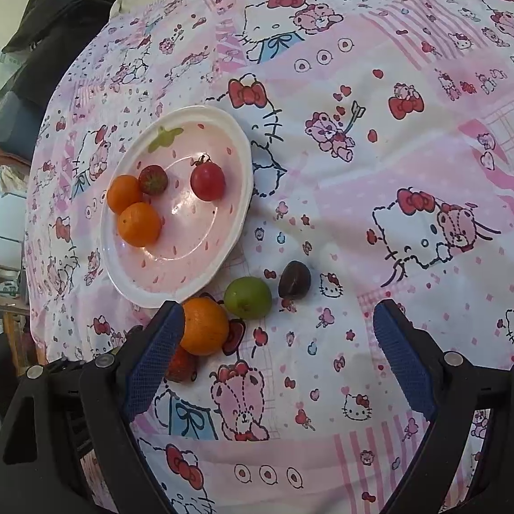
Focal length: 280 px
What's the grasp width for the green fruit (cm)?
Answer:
I'd say 3.4 centimetres.
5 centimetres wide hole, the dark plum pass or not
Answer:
yes
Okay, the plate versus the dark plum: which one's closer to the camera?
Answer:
The dark plum is the nearer one.
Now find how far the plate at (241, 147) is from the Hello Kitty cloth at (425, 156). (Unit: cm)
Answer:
It comes to 14.1 centimetres.
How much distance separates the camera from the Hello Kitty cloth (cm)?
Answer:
That's 16.1 centimetres.
